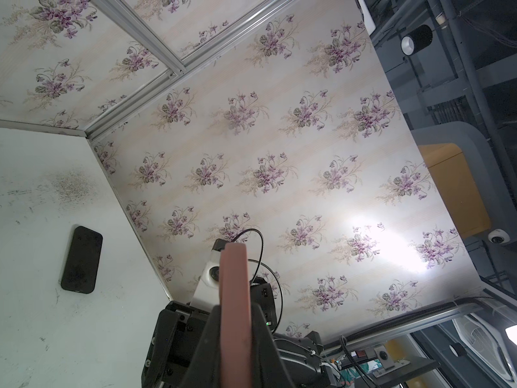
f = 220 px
Operator: Longest visible extent of the black phone at 80,268? Roughly is fine. Tell me briefly.
Robot: Around 148 mm long.
Operator: Work out how far the black phone at 80,268 is from the camera's viewpoint. Roughly is fine. Tell me briefly.
Robot: About 519 mm from the camera.
